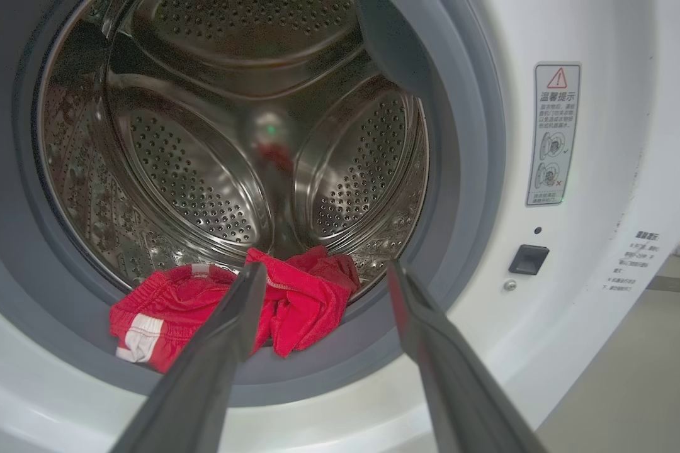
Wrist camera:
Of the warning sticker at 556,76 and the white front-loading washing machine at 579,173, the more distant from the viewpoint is the white front-loading washing machine.
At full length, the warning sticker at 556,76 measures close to 7.9 centimetres.
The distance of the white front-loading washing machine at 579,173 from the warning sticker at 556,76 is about 6.1 centimetres.
